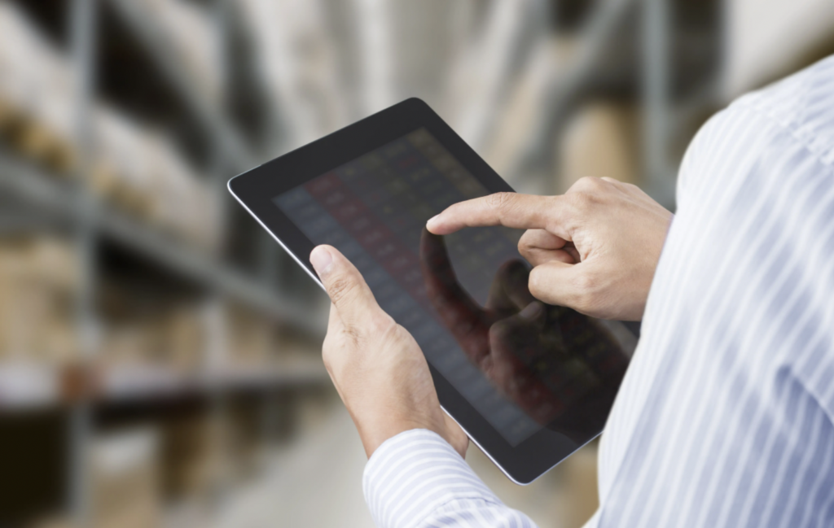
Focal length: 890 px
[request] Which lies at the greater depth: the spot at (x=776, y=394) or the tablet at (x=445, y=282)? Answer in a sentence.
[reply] Of the spot at (x=776, y=394) and the tablet at (x=445, y=282), the one farther from the camera is the tablet at (x=445, y=282).
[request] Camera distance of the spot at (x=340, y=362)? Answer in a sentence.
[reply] The camera sees the spot at (x=340, y=362) at a depth of 18.3 in.
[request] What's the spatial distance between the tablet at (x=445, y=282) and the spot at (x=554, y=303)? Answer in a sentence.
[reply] In the real scene, the tablet at (x=445, y=282) and the spot at (x=554, y=303) are separated by 2.4 in, point to point.
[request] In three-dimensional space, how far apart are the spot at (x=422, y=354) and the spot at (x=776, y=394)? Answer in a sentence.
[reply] A string stretched from the spot at (x=422, y=354) to the spot at (x=776, y=394) would measure 7.3 in.
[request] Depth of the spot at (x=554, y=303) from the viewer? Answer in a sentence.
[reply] The photo places the spot at (x=554, y=303) at a depth of 19.3 in.
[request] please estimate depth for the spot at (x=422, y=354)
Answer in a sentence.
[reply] The camera depth at the spot at (x=422, y=354) is 18.0 in.
